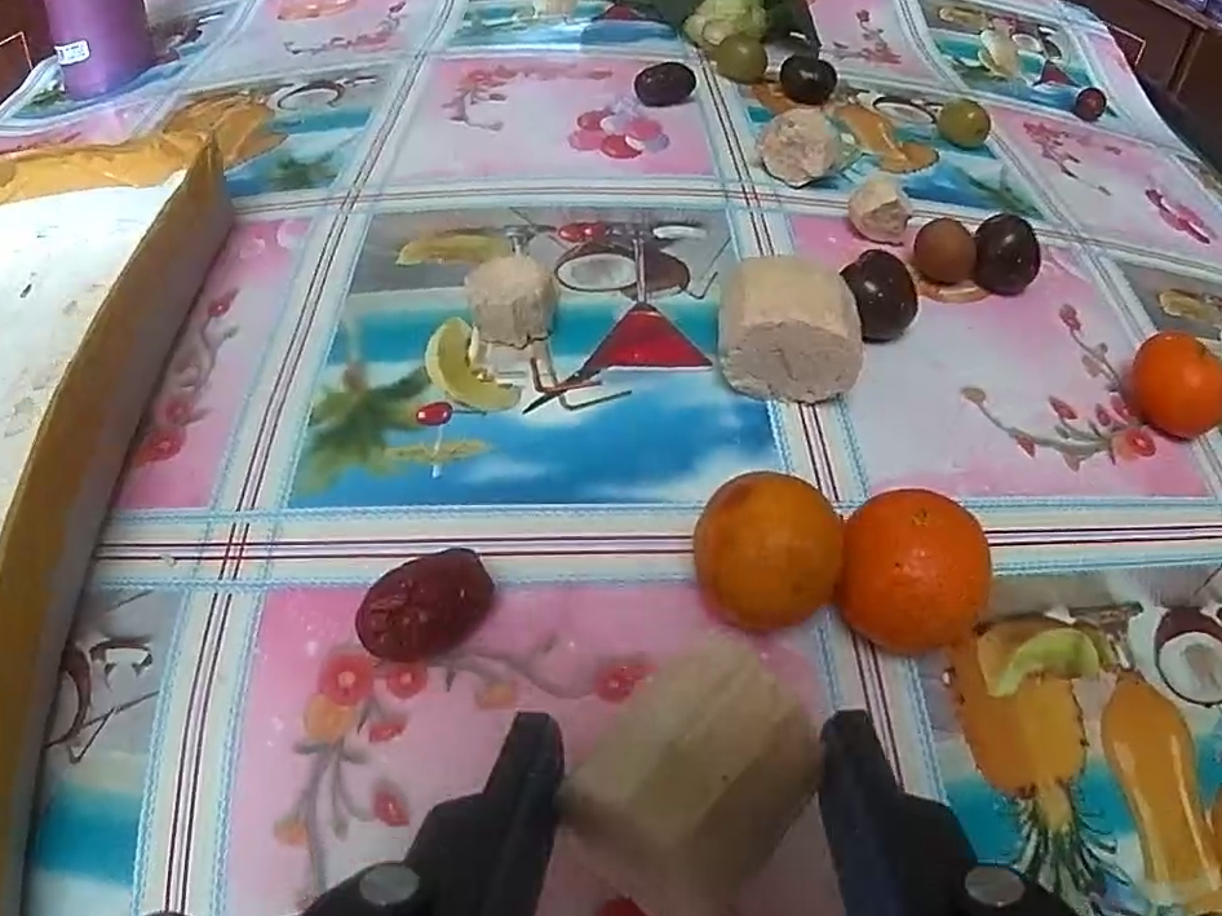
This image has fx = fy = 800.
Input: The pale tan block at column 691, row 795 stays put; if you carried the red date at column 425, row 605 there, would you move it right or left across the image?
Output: right
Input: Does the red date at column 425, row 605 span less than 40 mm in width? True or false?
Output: true
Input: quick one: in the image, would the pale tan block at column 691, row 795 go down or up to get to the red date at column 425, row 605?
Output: up
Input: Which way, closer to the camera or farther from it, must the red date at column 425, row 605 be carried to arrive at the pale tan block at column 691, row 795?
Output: closer
